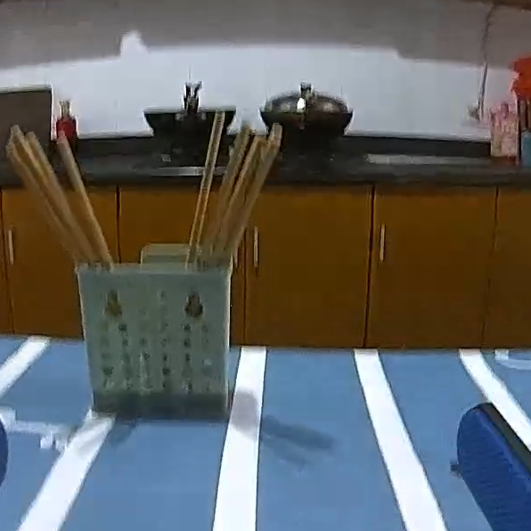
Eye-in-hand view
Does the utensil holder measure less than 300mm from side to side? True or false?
true

